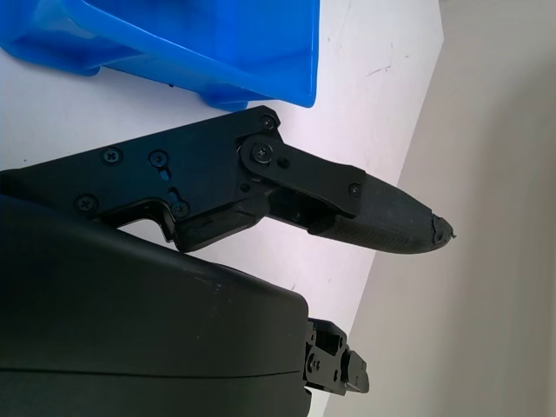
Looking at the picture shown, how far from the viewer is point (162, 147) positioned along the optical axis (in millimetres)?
72

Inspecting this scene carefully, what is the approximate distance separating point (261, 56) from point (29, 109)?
14.2cm

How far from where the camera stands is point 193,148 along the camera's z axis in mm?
75

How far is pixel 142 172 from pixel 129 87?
0.502ft

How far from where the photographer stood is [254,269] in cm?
28.6

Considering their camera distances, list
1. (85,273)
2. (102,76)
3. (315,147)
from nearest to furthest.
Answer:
(85,273), (102,76), (315,147)

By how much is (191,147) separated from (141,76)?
6.09 inches

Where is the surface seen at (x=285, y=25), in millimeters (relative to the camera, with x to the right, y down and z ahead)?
(0, -124, 229)

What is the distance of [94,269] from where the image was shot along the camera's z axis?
0.053m

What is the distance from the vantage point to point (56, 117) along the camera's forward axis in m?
0.167

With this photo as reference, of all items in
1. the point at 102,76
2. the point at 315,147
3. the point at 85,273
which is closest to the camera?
the point at 85,273

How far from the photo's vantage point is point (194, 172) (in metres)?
0.074

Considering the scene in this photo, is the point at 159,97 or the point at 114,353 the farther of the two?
the point at 159,97

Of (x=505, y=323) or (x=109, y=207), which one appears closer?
(x=109, y=207)

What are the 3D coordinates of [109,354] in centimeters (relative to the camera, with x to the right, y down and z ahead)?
(-2.8, 2.3, 5.4)

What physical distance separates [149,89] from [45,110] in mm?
59

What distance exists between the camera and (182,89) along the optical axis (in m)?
0.220

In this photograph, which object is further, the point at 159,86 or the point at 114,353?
the point at 159,86

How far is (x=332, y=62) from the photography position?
353mm

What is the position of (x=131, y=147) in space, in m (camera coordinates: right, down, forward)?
(-0.031, -0.013, 0.069)

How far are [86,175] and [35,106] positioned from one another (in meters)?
0.132

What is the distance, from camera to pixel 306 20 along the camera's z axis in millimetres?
221
